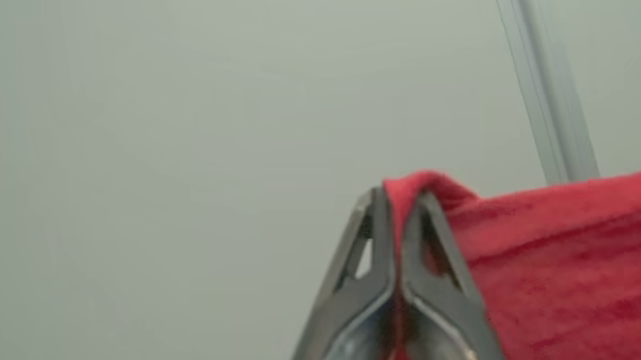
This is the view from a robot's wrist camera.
Q1. Give me the depth of the panelled wall at pixel (77, 129). Give it in metres. Leave out the unit.
A1. 0.56

Q2. What is the Euclidean distance between the spot at (94, 19) and the panelled wall at pixel (77, 129) (metres)? Leave out the unit.
A2. 0.11

Q3. What's the distance to the spot at (389, 85) from the camera position (metres)? Leave out the unit.
A3. 0.58

